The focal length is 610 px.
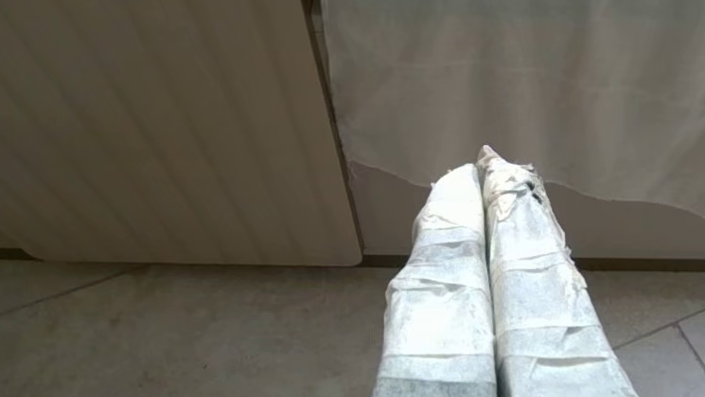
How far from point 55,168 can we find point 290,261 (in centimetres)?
26.4

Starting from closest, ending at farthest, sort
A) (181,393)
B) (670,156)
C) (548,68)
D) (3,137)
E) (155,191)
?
(548,68)
(670,156)
(3,137)
(155,191)
(181,393)

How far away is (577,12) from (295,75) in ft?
0.687

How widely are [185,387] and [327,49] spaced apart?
457 mm

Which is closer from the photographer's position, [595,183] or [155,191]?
[595,183]

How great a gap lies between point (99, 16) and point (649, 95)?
1.315ft

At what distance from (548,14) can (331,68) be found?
0.165 m

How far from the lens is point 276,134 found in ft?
1.744

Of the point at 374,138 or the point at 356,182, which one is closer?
the point at 374,138

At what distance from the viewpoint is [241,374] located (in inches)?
28.36

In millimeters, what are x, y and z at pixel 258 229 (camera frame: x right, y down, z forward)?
(-100, 35, 676)

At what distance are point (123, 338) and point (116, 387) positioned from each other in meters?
0.060

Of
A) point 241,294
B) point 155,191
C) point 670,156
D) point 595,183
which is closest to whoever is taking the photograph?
point 670,156

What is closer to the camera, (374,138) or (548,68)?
(548,68)

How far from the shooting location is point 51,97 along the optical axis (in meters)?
0.525

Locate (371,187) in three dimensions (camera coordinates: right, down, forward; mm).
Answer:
(19, -10, 602)

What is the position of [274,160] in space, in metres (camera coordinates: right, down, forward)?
(-0.069, -0.033, 0.564)

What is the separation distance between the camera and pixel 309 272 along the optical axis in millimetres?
780

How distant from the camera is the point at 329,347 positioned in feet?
2.364

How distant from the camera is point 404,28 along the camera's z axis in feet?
1.414

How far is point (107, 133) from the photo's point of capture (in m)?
0.556

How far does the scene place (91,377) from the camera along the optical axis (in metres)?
0.747

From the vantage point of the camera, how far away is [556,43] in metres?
0.418
